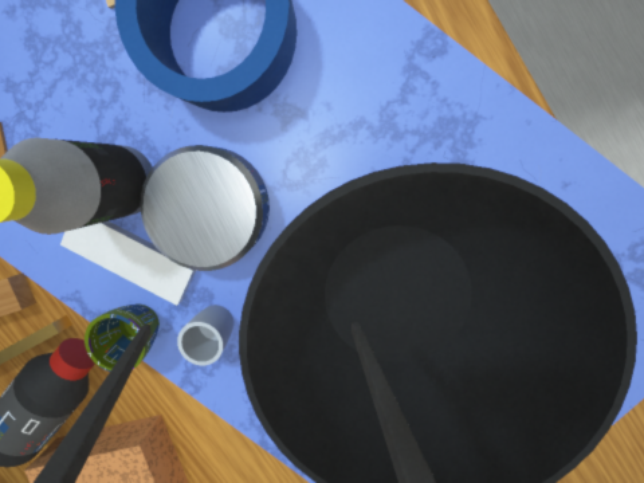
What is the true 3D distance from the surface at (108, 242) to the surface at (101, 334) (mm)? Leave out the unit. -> 71
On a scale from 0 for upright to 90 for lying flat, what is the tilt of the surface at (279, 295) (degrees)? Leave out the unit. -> 25
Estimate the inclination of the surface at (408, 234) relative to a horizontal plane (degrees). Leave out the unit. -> 1
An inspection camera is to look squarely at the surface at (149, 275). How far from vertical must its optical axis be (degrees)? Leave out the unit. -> 0
